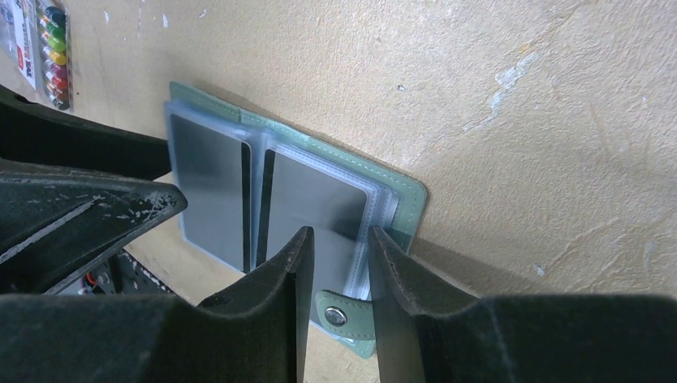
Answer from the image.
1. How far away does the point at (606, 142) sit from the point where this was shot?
10cm
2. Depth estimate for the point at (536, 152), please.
11cm
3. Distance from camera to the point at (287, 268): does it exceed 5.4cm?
yes
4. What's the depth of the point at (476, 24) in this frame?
11cm
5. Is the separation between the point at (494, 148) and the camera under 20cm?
yes
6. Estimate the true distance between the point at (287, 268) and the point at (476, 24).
9cm
